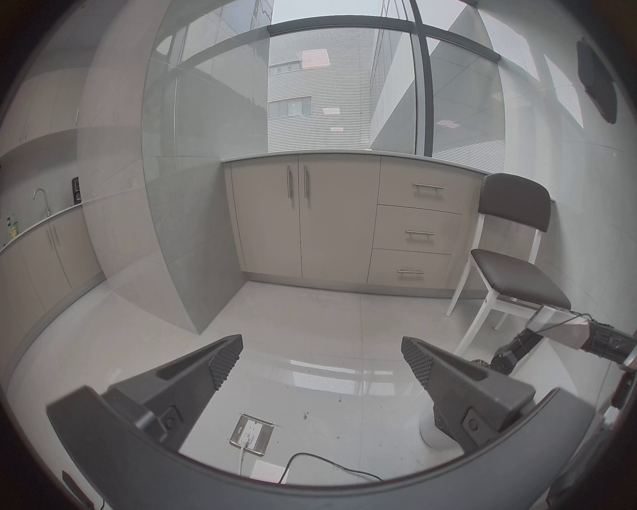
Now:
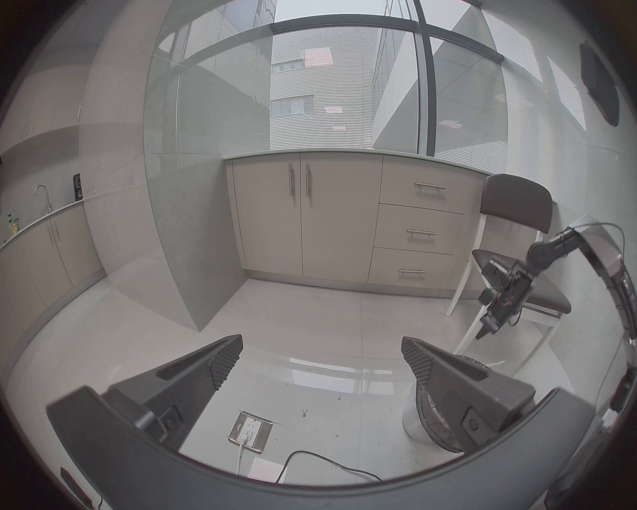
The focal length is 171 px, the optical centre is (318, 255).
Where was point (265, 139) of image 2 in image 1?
[263, 141]
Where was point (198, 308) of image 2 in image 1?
[197, 311]
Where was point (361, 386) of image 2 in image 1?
[362, 387]
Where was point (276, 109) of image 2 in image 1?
[274, 110]
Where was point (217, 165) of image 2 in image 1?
[215, 167]
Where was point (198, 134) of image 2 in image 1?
[196, 137]
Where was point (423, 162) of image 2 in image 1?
[420, 162]
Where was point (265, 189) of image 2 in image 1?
[264, 191]
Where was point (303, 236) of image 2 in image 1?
[302, 238]
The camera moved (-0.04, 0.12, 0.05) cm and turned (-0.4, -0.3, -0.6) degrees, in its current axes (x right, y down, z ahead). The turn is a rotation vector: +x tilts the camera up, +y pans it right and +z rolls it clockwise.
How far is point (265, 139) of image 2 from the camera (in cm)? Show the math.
Match in image 1: (263, 141)
Lens distortion: too large to triangulate
Depth by eye ~ 112.5 cm
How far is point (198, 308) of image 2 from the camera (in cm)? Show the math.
Match in image 1: (197, 311)
Lens distortion: too large to triangulate
Depth by eye ~ 70.3 cm
